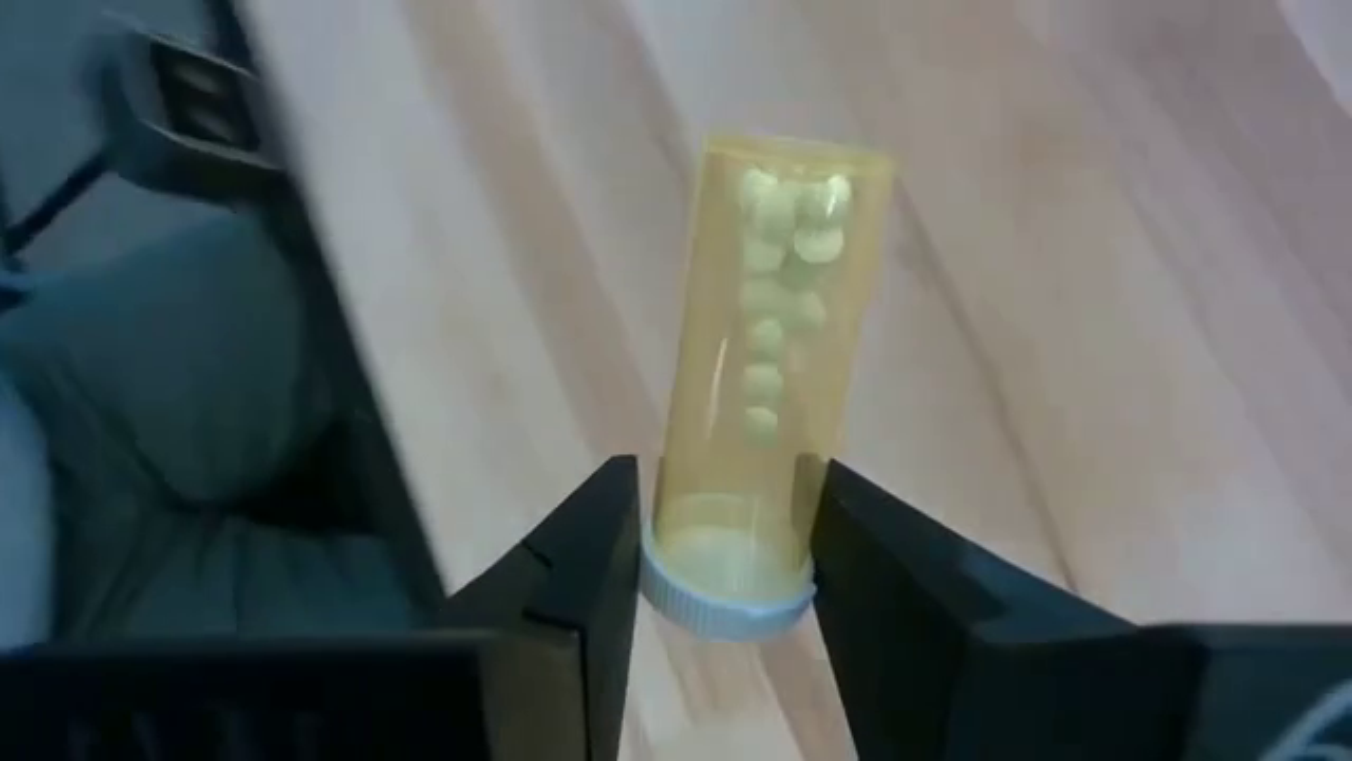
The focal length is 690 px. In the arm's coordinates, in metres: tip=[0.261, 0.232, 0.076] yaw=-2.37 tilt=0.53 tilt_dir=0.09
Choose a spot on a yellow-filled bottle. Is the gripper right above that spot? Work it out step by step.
Yellow-filled bottle: pixel (795, 197)
Spot straight below the gripper: (737, 494)
Offset right in the image ≈ 0.015 m
Offset up in the image ≈ 0.041 m
Image right, in the arm's axes = (cos(yaw), sin(yaw)) = (cos(-2.37), sin(-2.37)) = (-0.717, -0.697)
Image up, in the arm's axes = (-sin(yaw), cos(yaw)) = (0.697, -0.717)
Move = offset right * image right + offset up * image up = 0.015 * (-0.717, -0.697) + 0.041 * (0.697, -0.717) = (0.018, -0.040) m
Target = tip + move = (0.261, 0.232) + (0.018, -0.040) = (0.279, 0.192) m
Length of the move = sqrt(0.018^2 + (-0.040)^2) = 0.044 m
Lined up (within 0.02 m)? 0.044 >= 0.02, so no
